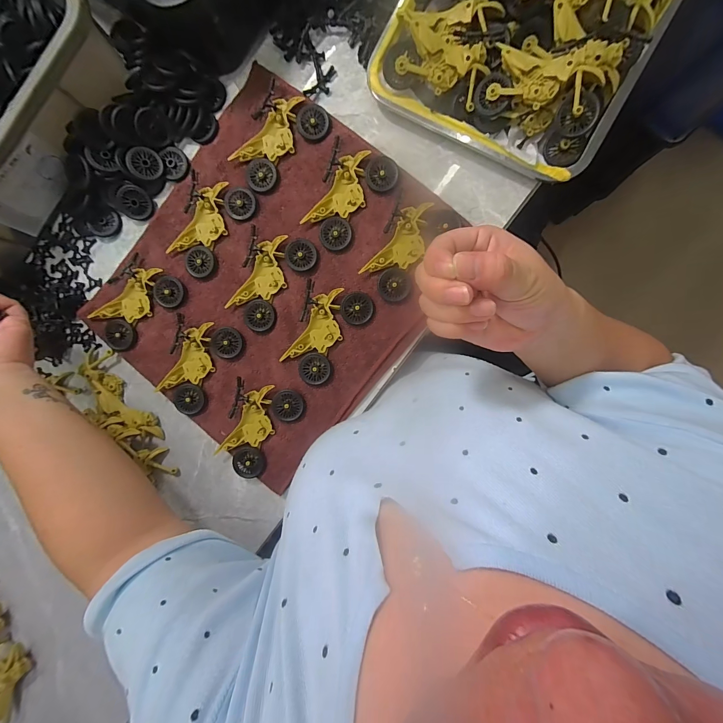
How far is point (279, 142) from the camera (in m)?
0.379
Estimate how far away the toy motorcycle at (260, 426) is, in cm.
39.3
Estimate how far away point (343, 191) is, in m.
0.370
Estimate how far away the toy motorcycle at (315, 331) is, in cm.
38.3
